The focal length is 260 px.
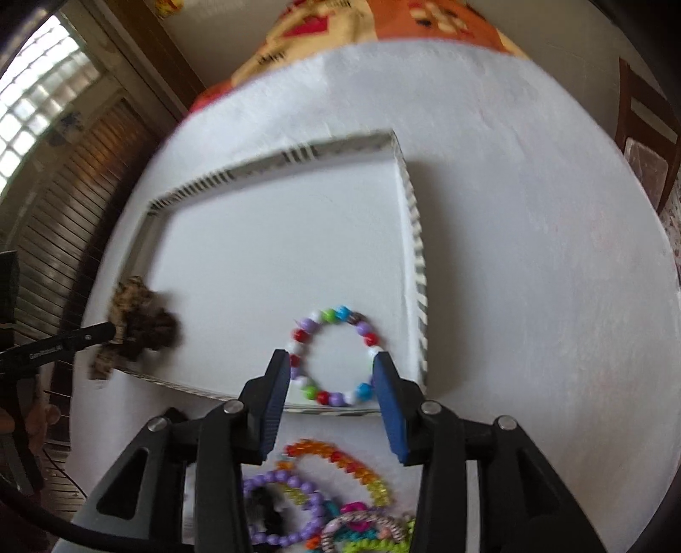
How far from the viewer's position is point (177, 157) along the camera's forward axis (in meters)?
0.37

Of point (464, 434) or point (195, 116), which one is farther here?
point (195, 116)

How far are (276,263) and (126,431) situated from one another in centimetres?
26.5

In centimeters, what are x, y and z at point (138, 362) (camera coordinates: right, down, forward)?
(-21.2, 8.0, 22.5)

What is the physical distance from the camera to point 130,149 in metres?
0.44

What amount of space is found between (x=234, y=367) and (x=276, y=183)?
0.620 feet

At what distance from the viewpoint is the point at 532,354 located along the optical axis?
0.13 meters

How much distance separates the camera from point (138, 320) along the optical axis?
21.6cm

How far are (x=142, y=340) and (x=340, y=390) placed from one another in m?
0.19

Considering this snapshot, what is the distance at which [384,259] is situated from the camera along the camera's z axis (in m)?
0.19

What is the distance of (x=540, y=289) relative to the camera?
14.4 centimetres

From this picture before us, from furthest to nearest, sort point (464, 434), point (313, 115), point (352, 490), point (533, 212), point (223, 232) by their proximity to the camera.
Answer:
point (313, 115)
point (223, 232)
point (533, 212)
point (352, 490)
point (464, 434)

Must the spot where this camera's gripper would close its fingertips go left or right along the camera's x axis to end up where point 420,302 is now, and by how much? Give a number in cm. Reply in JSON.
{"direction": "right", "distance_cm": 5.0}

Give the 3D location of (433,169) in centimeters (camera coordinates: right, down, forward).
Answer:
(9.7, -11.4, 21.1)

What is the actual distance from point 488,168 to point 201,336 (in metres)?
0.31

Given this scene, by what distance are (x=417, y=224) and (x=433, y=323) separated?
0.07m

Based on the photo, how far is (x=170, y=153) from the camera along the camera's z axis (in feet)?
1.24

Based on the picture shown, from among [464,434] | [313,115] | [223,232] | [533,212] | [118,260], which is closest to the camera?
[464,434]

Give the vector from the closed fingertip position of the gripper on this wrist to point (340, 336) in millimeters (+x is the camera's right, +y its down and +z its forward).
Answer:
(7, -6, 44)

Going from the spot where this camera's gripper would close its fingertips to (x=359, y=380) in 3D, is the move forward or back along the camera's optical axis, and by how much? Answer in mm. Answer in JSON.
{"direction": "forward", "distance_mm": 29}

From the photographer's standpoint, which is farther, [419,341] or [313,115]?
[313,115]

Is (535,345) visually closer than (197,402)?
Yes

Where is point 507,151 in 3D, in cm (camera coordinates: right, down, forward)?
(18.5, -14.4, 19.3)

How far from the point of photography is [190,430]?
0.215 ft

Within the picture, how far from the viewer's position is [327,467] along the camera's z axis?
142mm

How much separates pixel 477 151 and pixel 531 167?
2.38 inches

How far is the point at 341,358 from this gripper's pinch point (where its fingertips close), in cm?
4.0
